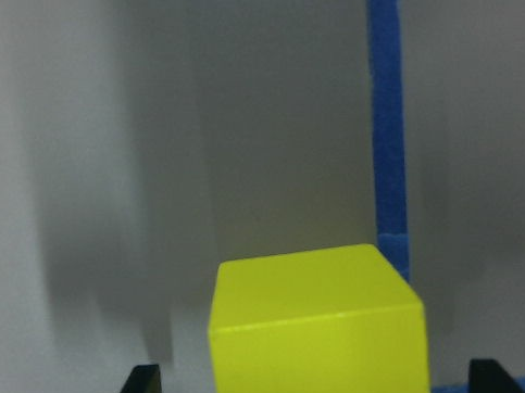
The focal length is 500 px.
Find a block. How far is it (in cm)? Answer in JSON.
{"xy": [319, 332], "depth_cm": 11.5}
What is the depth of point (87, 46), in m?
0.15
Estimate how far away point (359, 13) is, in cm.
15.1
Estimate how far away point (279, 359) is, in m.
0.12
